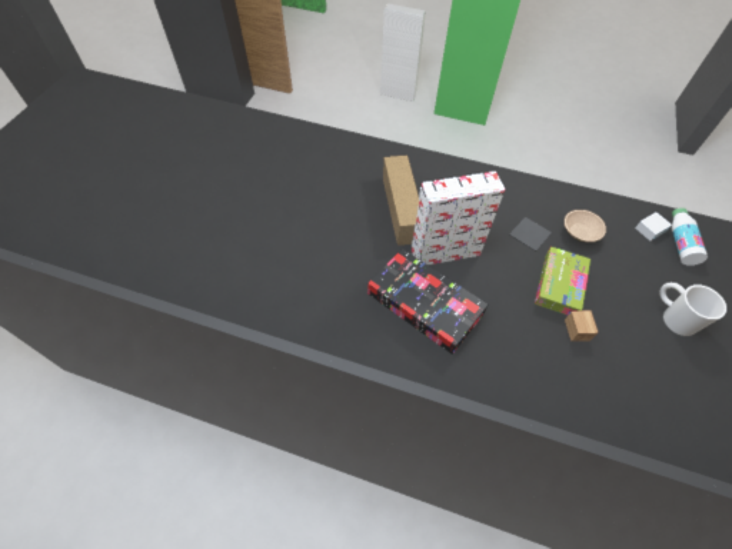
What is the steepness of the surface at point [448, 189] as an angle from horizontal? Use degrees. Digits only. 0
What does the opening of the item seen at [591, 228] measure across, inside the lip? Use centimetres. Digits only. 8.3
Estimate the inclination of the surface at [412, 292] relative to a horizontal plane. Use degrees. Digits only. 0
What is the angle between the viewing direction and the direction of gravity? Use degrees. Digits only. 33
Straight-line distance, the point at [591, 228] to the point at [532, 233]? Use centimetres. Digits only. 13.6
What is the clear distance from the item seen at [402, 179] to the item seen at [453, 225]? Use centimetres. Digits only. 1.3
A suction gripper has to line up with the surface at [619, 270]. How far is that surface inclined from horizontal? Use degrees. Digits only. 0
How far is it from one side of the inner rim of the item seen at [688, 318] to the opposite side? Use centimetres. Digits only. 6.8
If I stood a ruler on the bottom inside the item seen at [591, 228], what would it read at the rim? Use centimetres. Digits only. 2.4
